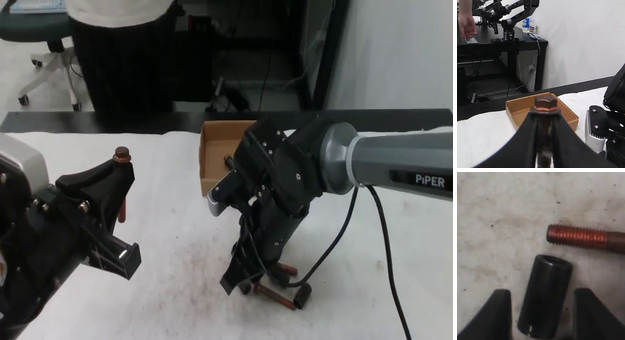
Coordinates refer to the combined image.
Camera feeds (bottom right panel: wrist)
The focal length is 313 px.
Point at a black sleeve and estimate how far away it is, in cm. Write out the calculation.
Position in the image: (549, 277)
Edges: (533, 338), (555, 257)
Size in pixels = √((555 - 533)² + (338 - 257)²) = 84 px
Real size ≈ 3.6 cm
Distance = focal length × real size / size in pixels = 313 × 3.6 / 84 = 13.4 cm
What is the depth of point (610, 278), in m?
0.145
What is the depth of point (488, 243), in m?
0.149
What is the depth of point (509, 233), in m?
0.148
